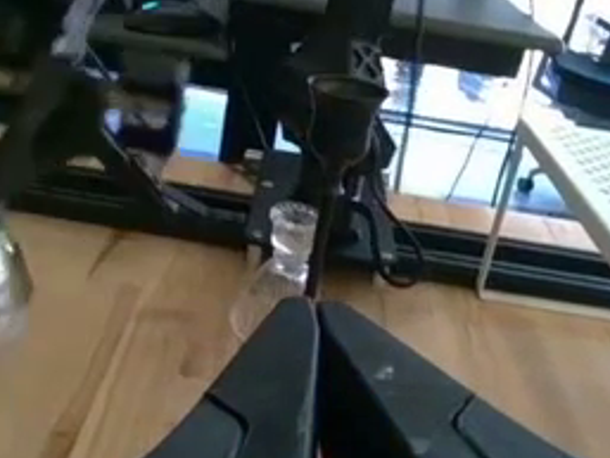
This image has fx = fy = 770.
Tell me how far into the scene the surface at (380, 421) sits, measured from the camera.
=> 7.2 cm
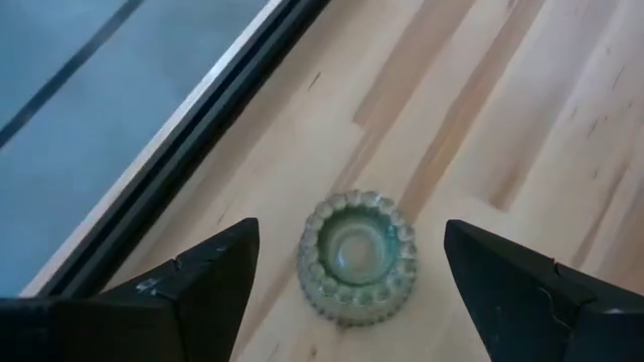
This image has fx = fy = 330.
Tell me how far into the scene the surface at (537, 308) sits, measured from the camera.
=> 6.7 cm
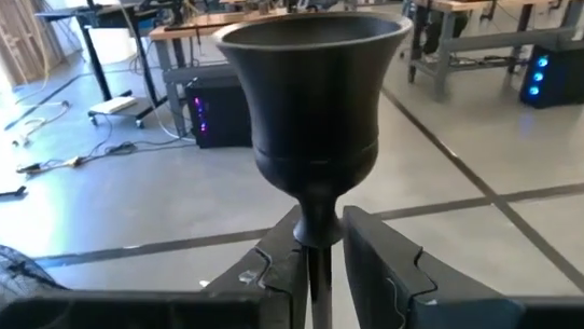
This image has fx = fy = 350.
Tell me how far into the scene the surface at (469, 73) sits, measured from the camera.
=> 387.4 cm
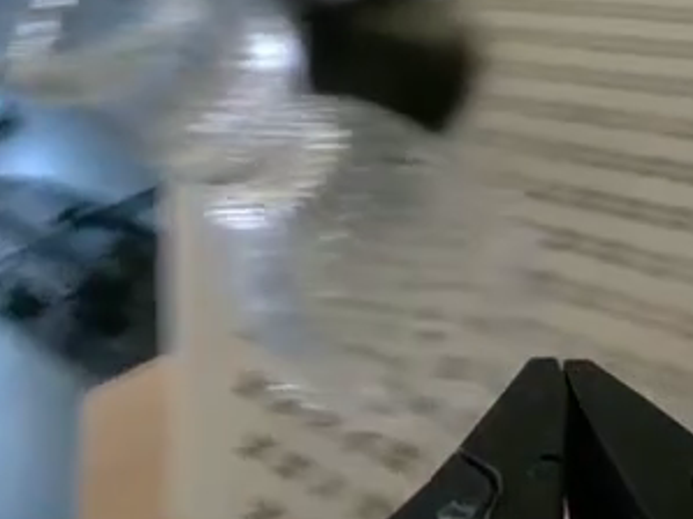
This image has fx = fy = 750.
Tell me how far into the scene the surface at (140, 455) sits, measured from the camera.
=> 42.2 cm
